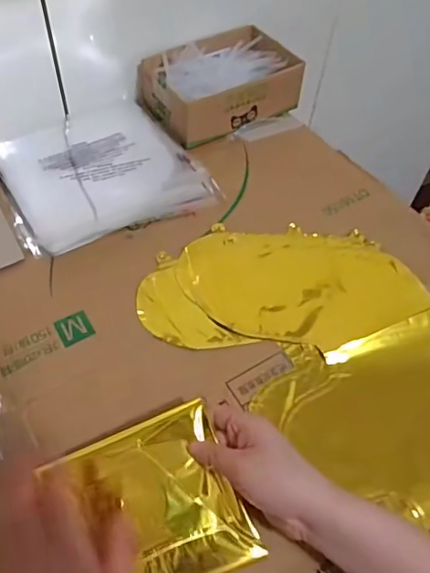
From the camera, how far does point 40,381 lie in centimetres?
47.2

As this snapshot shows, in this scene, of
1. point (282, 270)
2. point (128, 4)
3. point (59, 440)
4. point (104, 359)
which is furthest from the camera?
point (128, 4)

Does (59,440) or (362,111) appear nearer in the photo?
(59,440)

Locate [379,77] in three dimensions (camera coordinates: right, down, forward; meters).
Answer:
(0.442, -0.575, 1.432)

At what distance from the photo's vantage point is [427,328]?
52.4 cm

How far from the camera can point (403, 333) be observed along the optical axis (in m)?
0.527

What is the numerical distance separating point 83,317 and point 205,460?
19.1 cm

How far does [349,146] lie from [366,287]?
1.181m

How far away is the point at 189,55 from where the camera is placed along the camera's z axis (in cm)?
67.7

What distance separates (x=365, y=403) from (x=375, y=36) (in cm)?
120.1

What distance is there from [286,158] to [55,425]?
43.4cm

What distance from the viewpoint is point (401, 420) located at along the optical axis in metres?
0.486

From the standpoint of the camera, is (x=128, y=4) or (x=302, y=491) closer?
(x=302, y=491)

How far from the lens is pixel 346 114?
155.3 centimetres

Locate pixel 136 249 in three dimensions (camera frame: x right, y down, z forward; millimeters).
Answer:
(-91, -43, 572)

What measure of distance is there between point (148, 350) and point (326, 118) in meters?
1.289

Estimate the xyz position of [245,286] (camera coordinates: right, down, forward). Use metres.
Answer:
(0.029, -0.001, 0.540)

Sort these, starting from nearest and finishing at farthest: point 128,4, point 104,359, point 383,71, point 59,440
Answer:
point 59,440
point 104,359
point 128,4
point 383,71

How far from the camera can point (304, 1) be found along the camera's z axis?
2.518ft

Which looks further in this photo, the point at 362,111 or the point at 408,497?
the point at 362,111

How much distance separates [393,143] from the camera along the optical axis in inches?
59.83

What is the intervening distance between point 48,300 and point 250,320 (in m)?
0.211

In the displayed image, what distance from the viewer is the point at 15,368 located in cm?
48.0
